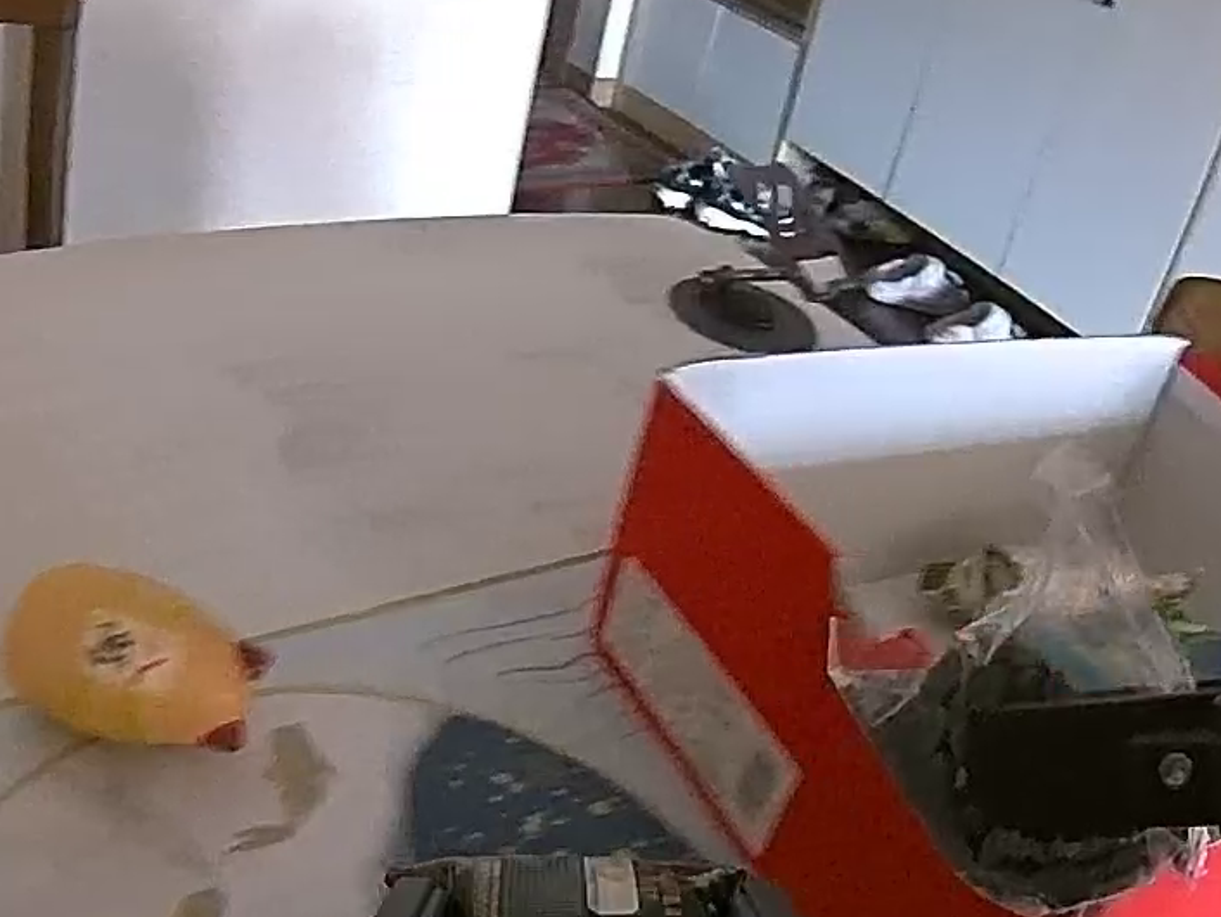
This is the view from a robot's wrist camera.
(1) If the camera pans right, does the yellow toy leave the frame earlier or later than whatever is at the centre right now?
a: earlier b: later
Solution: a
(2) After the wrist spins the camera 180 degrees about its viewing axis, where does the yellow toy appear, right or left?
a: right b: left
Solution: a
